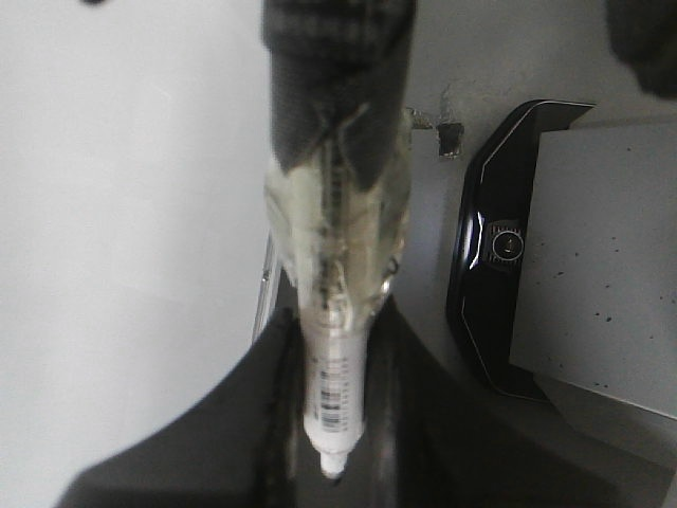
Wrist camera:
Which one is more in the foreground, pixel (579, 369) or the marker at (336, 393)? marker at (336, 393)
what depth is pixel (535, 155) at
In inches, please. Just the number. 35.2
I want to know how far pixel (565, 275) is from the camera. In inches, please. Just the number. 28.4
What's the straight distance from pixel (57, 338) over to the marker at (336, 393)? In inches, please. Just the number. 9.0
Of pixel (488, 29) and pixel (647, 21), which sits deeper in the scene? pixel (488, 29)
Of pixel (57, 338) and pixel (244, 442), which has the smaller depth? pixel (244, 442)
